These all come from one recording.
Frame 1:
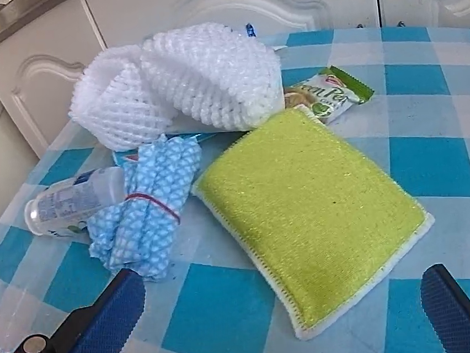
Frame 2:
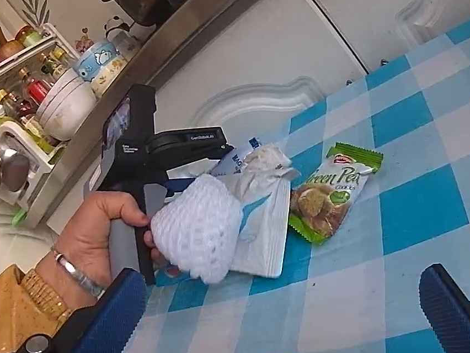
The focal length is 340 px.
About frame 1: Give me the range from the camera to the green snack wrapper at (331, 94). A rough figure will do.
25 cm.
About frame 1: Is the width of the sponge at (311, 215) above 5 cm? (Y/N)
Y.
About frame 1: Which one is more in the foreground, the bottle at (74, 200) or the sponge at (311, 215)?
The sponge.
